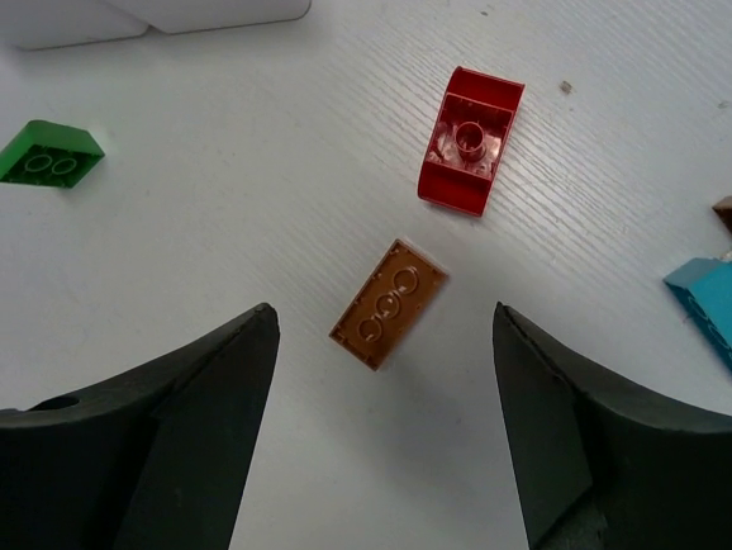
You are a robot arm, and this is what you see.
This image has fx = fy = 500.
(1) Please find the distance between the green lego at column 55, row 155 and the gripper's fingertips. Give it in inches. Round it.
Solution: 9 inches
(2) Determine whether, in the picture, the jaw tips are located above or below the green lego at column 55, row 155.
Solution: below
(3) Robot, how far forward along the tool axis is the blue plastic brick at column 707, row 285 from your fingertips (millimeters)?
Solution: 46 millimeters
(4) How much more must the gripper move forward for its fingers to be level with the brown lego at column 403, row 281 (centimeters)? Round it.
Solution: 7 centimeters
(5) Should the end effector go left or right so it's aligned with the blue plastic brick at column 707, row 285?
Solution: right
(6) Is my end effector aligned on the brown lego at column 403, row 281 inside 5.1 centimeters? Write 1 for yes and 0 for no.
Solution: 0
